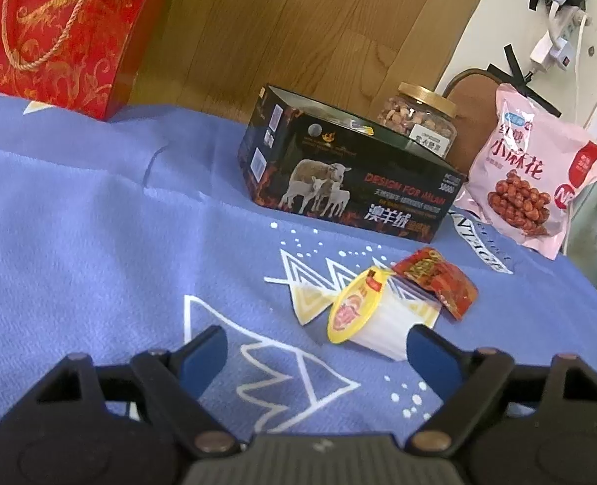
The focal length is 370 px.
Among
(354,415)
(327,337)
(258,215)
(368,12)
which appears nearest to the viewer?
(354,415)

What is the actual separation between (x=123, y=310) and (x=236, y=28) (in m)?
0.402

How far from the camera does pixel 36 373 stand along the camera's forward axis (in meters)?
0.110

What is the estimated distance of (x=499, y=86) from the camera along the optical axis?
50.1 centimetres

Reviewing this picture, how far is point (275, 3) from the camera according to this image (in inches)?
15.81

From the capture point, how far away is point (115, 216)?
20.4cm

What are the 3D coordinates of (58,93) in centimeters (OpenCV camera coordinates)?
(-24.8, -15.1, 29.4)

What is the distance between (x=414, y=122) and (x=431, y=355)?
393mm

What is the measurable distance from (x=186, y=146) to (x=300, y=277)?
0.191 meters

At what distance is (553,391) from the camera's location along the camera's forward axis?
66 mm

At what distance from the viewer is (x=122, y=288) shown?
0.543 ft

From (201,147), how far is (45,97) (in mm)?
185

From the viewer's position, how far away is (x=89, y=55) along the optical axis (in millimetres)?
283

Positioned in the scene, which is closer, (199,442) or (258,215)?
(199,442)

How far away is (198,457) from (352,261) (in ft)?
0.755

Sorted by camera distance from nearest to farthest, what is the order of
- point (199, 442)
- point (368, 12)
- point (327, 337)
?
point (199, 442), point (327, 337), point (368, 12)

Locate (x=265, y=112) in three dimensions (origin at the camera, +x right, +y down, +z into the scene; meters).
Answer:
(-0.031, -0.116, 0.314)

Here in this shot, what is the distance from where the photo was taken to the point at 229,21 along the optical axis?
0.407 m

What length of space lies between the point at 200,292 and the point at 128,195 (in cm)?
9.5

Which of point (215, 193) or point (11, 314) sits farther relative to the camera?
point (215, 193)

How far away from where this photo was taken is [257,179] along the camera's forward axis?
11.90 inches

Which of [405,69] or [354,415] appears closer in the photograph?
[354,415]

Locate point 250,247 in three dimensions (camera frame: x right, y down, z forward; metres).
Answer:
(-0.031, 0.003, 0.239)
